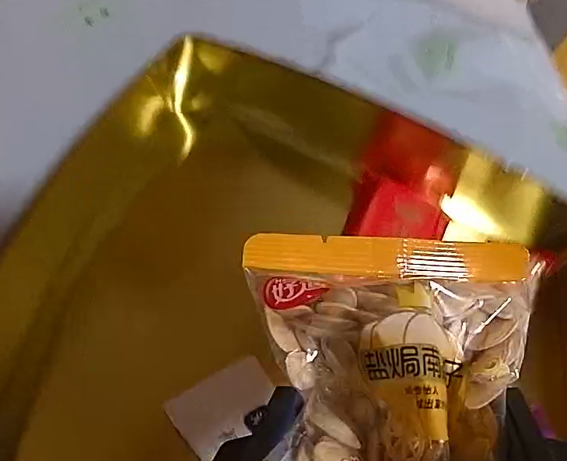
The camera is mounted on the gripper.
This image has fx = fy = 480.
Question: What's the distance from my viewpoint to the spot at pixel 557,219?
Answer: approx. 254 millimeters

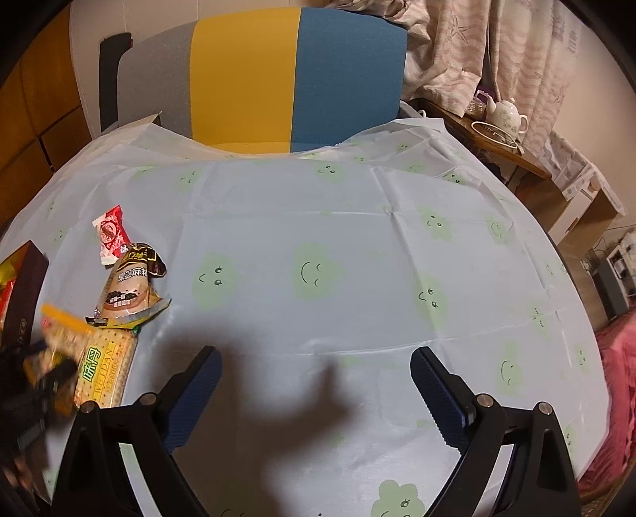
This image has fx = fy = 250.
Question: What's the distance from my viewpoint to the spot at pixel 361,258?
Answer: approx. 250 millimeters

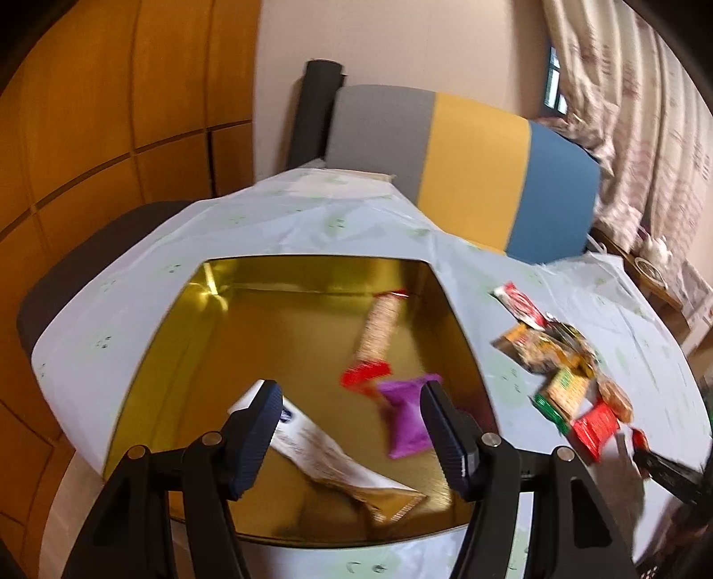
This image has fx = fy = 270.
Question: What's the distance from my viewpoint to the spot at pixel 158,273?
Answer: approx. 347 millimeters

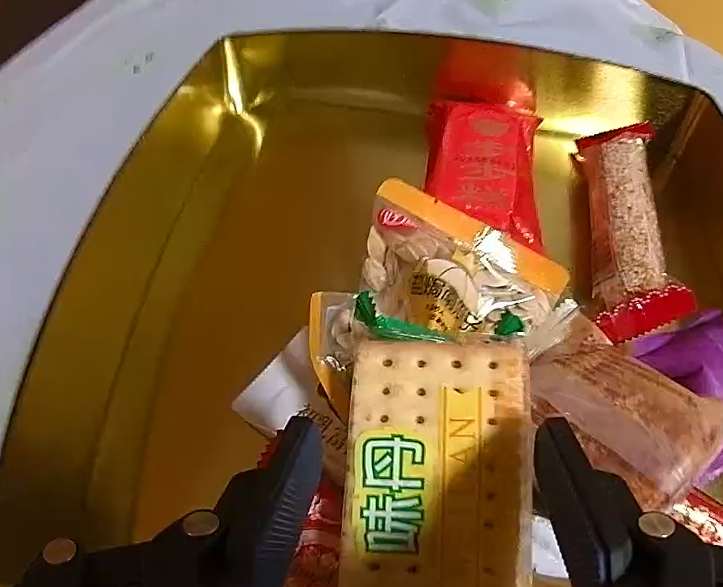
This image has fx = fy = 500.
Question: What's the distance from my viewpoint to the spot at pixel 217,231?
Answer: approx. 221 millimeters

